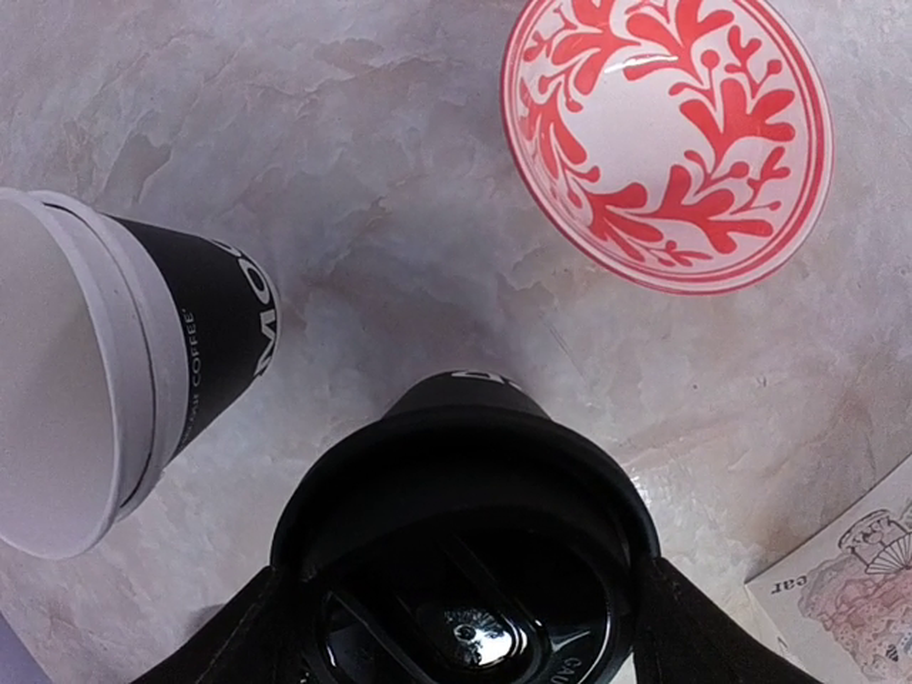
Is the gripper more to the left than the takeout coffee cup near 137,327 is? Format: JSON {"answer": false}
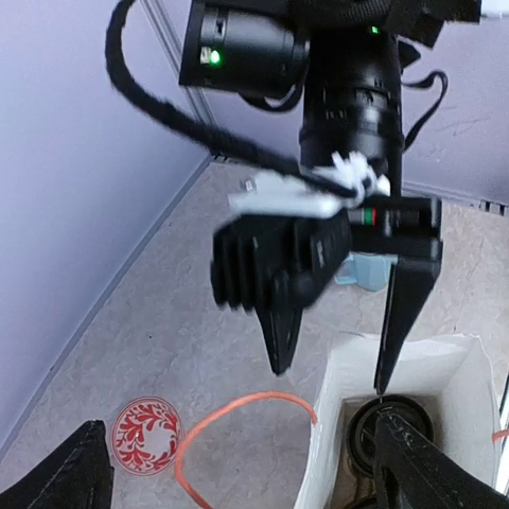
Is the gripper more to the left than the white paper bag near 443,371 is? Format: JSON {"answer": true}
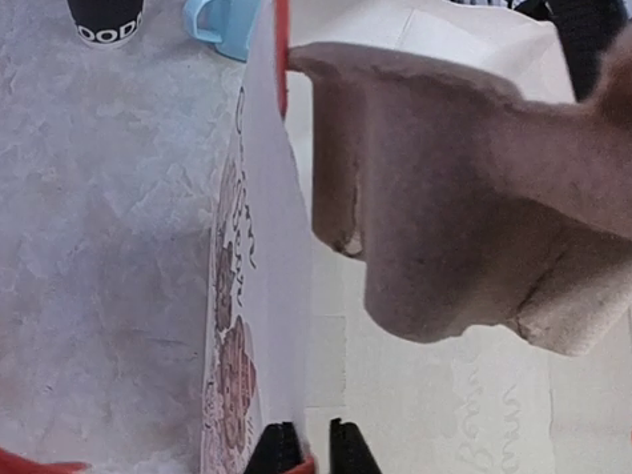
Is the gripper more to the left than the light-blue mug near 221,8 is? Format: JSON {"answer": false}
